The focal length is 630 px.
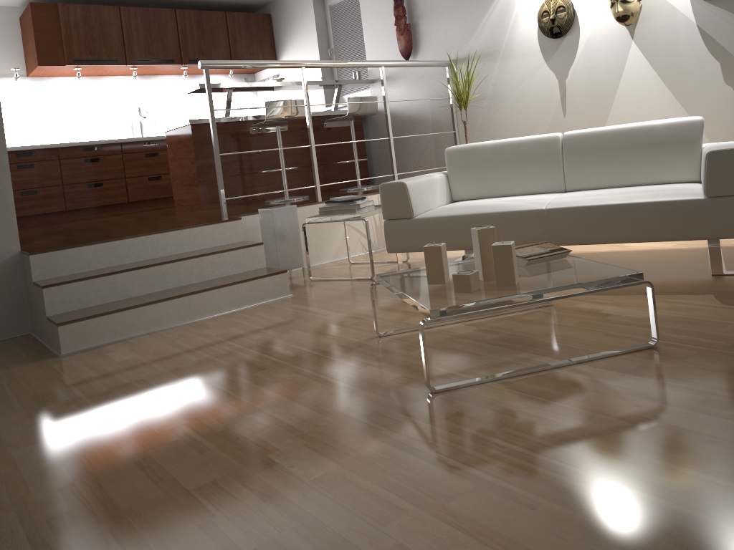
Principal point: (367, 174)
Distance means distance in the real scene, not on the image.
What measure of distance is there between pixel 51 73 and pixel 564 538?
691 cm

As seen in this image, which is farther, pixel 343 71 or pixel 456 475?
pixel 343 71

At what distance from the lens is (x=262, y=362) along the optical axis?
2.39 m

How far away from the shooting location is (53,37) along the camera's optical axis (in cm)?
634

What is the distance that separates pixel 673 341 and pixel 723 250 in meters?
1.60

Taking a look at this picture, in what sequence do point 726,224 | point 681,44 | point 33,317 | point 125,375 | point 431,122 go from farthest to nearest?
point 431,122
point 681,44
point 33,317
point 726,224
point 125,375

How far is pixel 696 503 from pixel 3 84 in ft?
23.5

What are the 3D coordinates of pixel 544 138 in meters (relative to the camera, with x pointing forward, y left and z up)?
(3.70, -1.05, 0.21)

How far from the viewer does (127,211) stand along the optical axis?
6.70m

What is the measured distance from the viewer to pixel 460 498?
130 centimetres

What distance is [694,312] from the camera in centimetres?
235

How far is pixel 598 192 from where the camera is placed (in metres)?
3.27

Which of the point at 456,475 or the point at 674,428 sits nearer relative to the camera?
the point at 456,475

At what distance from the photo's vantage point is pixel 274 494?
1400 mm

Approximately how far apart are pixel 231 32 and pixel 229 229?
166 inches

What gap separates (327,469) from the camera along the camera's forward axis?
149 cm

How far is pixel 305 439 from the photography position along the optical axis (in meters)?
1.66

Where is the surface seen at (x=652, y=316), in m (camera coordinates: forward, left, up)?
(2.04, -0.93, -0.46)

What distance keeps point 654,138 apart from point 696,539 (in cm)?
265

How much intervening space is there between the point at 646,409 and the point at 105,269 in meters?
2.75

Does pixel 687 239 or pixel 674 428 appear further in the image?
pixel 687 239

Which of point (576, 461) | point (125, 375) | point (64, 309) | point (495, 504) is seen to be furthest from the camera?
point (64, 309)

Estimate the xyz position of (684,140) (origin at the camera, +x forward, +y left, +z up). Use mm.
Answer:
(3323, -1679, 180)
